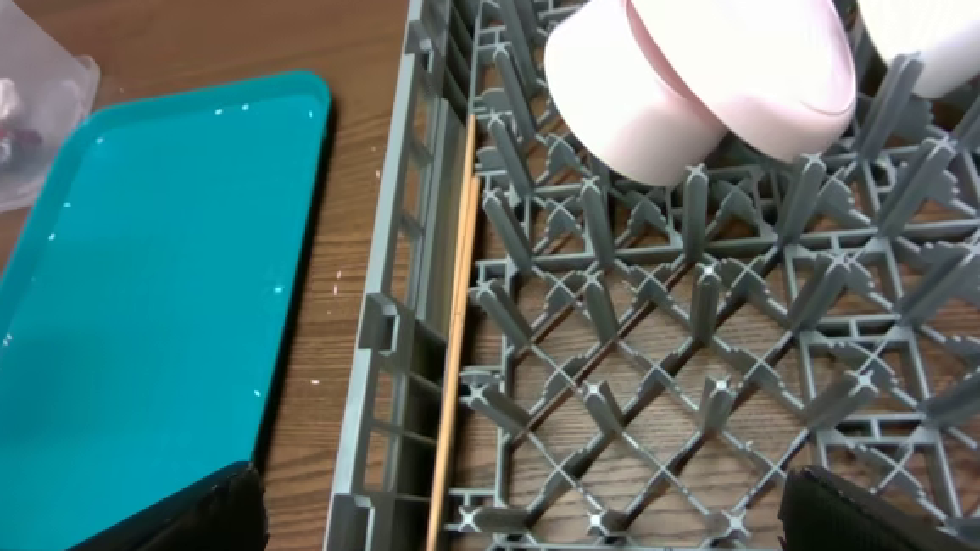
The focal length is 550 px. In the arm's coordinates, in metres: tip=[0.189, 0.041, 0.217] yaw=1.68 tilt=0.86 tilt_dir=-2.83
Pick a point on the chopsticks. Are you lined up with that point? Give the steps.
Chopsticks: pixel (453, 346)
Where the gripper would land if it went straight down: (611, 516)
Gap right in the image ≈ -0.092 m
Gap up in the image ≈ 0.096 m
Image right, in the arm's axes = (cos(yaw), sin(yaw)) = (cos(1.68), sin(1.68)) = (-0.109, 0.994)
Image up, in the arm's axes = (-sin(yaw), cos(yaw)) = (-0.994, -0.109)
Move = gap right · image right + gap up · image up = -0.092 · (-0.109, 0.994) + 0.096 · (-0.994, -0.109) = (-0.085, -0.102) m
New position = tip + move = (0.189, 0.041) + (-0.085, -0.102) = (0.104, -0.061) m
Distance to move = √((-0.085)² + (-0.102)²) = 0.133 m
Lined up (within 0.02 m)? 0.133 ≥ 0.02, so no
